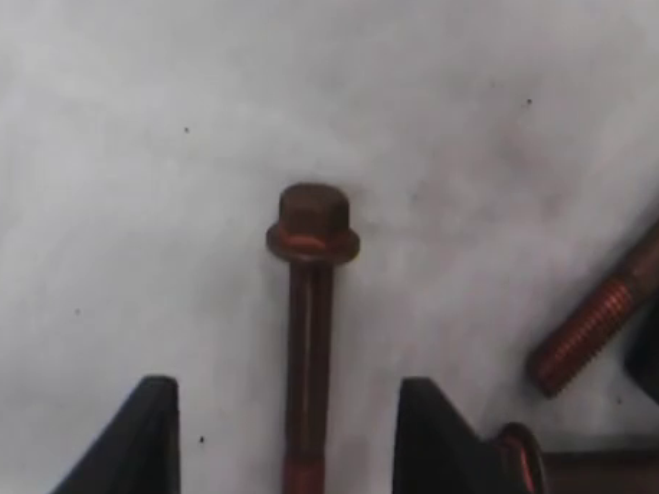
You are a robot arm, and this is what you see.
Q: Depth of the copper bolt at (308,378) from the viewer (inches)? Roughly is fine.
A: 6 inches or so.
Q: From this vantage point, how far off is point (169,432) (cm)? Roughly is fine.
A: Roughly 10 centimeters.
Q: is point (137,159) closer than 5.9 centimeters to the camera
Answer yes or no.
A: no
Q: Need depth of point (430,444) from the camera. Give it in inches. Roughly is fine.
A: 4 inches or so.
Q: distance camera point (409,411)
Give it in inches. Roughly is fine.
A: 4 inches from the camera.
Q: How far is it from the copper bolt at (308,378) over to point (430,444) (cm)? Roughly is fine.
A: It's about 5 centimeters.
